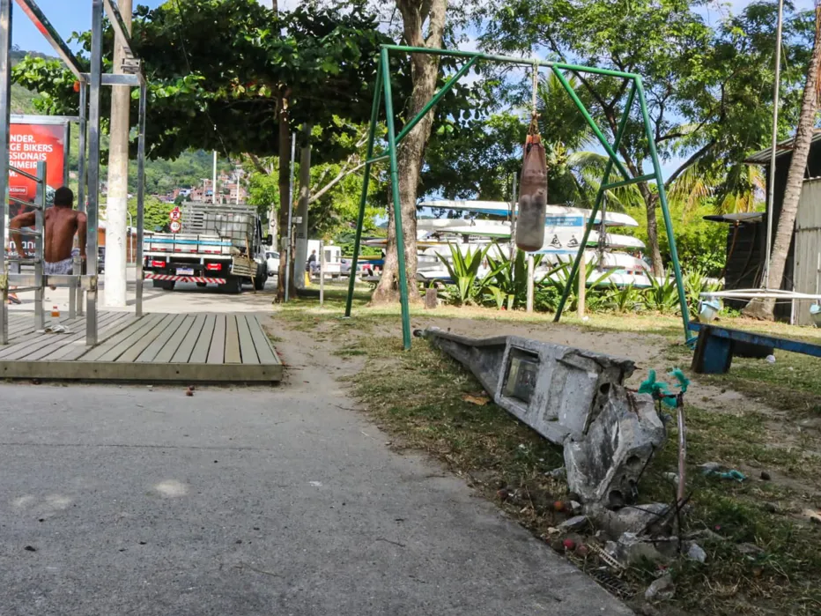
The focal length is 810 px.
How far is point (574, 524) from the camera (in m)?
3.326
